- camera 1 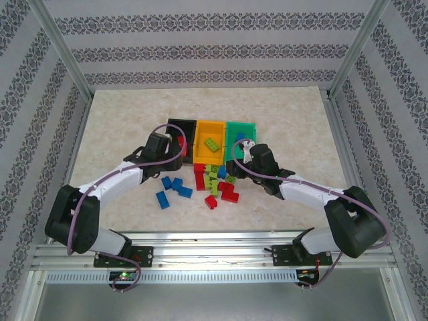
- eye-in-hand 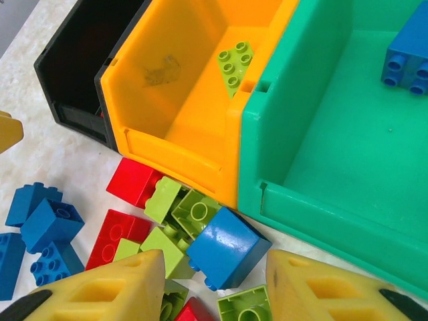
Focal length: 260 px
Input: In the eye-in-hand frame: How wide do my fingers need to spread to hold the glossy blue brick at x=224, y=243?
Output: 1.6in
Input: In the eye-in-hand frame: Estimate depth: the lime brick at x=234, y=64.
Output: 8.8in
